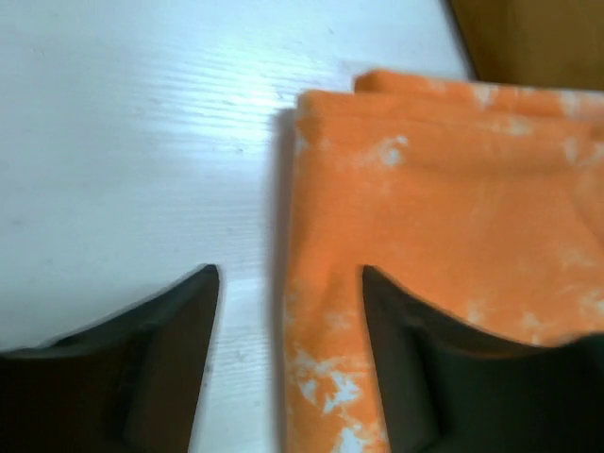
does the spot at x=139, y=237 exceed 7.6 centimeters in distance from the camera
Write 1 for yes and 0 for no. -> 1
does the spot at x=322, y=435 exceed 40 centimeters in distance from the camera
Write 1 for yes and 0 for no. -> 0
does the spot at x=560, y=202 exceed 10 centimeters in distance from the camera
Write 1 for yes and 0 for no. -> 1
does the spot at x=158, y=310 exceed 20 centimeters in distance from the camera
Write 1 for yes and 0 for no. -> 0
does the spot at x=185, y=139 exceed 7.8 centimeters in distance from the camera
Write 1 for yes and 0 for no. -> 1
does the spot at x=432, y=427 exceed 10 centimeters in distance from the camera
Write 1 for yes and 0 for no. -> 0
